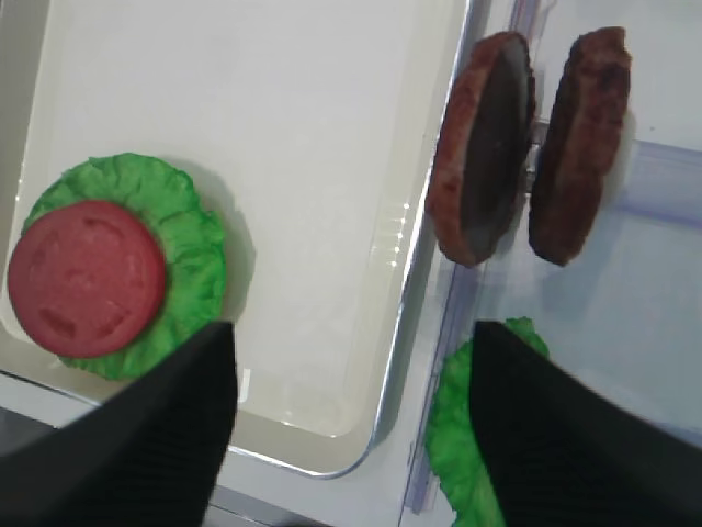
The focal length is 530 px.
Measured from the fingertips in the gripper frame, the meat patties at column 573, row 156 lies 2.8 in to the right, 1.3 in up and 2.5 in forward.
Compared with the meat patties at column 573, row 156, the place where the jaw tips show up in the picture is lower.
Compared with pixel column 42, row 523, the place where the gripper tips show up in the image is higher.
